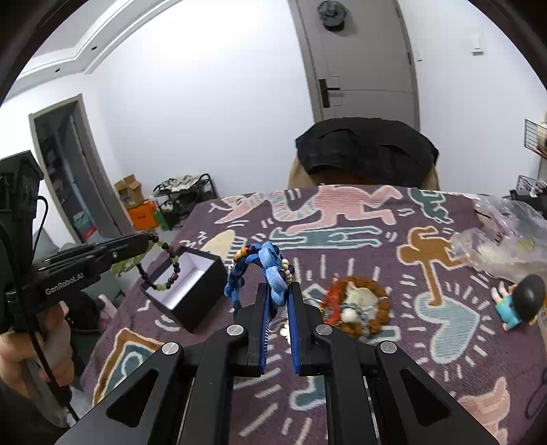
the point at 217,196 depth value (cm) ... 202.9
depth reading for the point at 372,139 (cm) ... 58.6
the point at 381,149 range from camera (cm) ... 57.0
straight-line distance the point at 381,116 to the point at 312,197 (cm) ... 139.0
